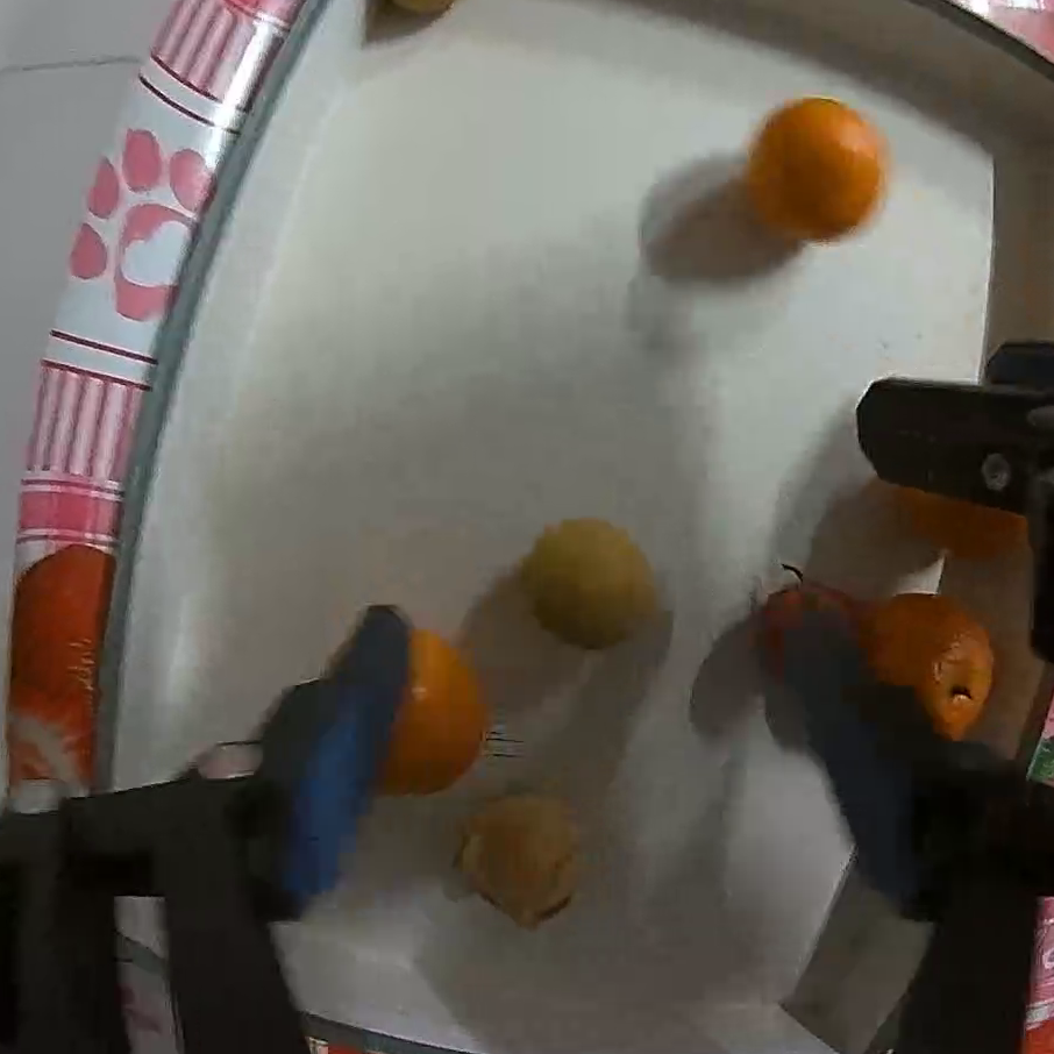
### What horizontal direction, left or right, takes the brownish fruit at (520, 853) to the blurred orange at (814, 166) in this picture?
right

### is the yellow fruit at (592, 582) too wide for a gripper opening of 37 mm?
No

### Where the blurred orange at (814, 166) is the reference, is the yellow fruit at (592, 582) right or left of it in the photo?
left

